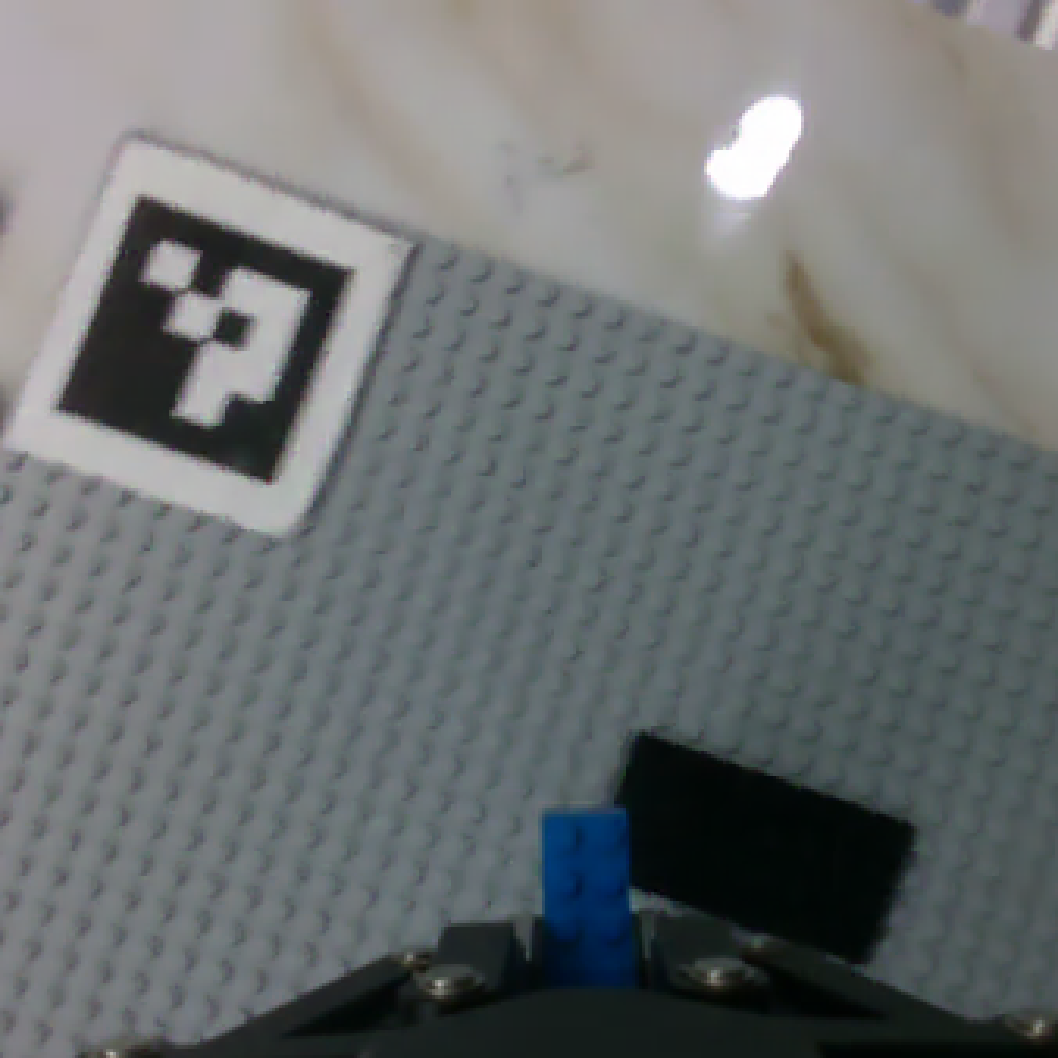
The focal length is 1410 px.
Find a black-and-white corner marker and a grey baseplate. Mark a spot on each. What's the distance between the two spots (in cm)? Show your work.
Black-and-white corner marker: at (201, 364), depth ≈ 30.8 cm
Grey baseplate: at (248, 734), depth ≈ 30.6 cm
Difference across the image ≈ 8.1 cm
Depth difference = 30.8 - 30.6 = 0.2 cm
Distance = sqrt(difference across the image^2 + depth difference^2) = sqrt(8.1^2 + 0.2^2) = 8.1 cm
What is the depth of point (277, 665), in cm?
30.7
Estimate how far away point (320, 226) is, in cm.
31.0
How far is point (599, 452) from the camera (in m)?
0.312
